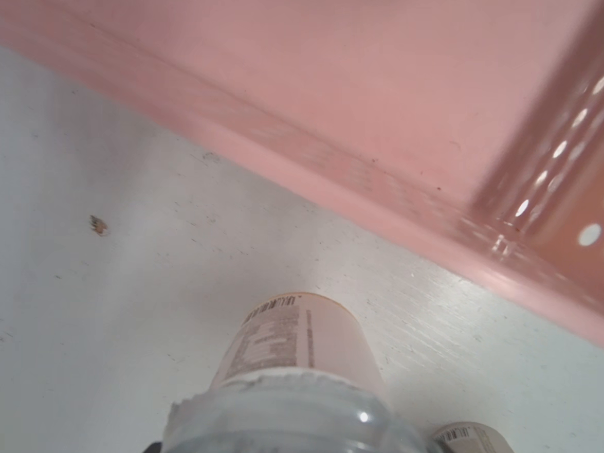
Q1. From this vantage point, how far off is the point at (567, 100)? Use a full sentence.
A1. The camera sees the point at (567, 100) at a depth of 15.0 centimetres.

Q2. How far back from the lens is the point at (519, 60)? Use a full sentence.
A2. The depth of the point at (519, 60) is 14.7 centimetres.

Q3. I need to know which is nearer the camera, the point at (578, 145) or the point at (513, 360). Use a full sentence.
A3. Of the point at (578, 145) and the point at (513, 360), the lower depth value goes to the point at (578, 145).

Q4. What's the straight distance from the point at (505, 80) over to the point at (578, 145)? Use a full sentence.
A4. The direct distance between the point at (505, 80) and the point at (578, 145) works out to 3.9 centimetres.

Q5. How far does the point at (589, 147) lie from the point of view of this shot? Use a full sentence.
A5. The point at (589, 147) has a depth from the camera of 15.2 centimetres.

